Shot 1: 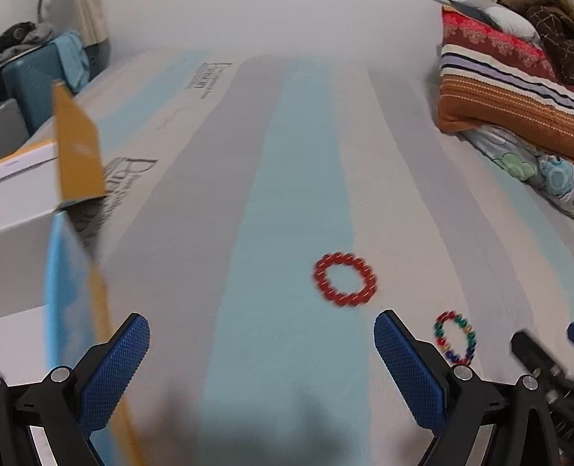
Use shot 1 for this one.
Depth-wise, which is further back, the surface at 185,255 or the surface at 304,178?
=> My answer is the surface at 304,178.
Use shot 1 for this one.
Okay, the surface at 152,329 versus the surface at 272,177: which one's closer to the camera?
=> Going with the surface at 152,329.
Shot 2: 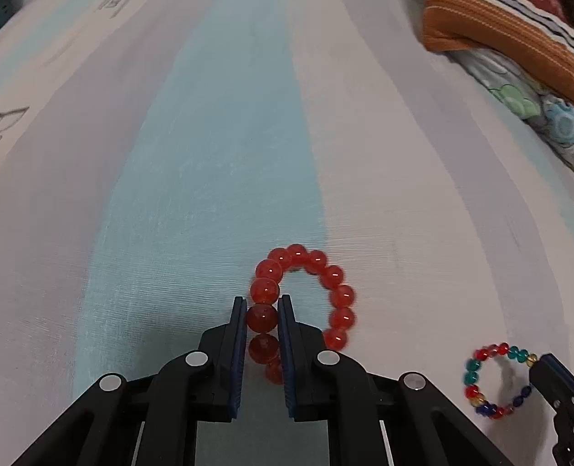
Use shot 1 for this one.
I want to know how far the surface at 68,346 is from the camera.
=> 12.3 centimetres from the camera.
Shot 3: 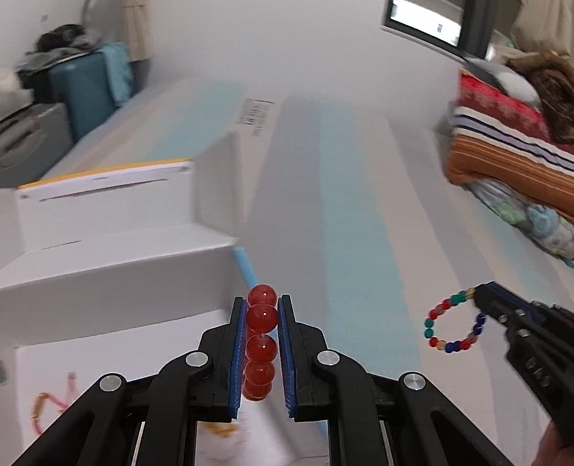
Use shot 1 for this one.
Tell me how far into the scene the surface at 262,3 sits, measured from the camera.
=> I'd estimate 76.2 centimetres.
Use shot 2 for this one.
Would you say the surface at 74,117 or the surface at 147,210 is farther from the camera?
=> The surface at 74,117 is further away.
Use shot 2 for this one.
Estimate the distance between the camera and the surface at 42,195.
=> Depth: 15.0 centimetres.
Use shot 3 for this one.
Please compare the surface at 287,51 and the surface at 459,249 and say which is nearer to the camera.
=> Going with the surface at 459,249.
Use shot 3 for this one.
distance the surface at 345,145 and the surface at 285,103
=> Roughly 31.9 centimetres.
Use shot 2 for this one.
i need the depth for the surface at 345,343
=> The depth is 14.0 centimetres.
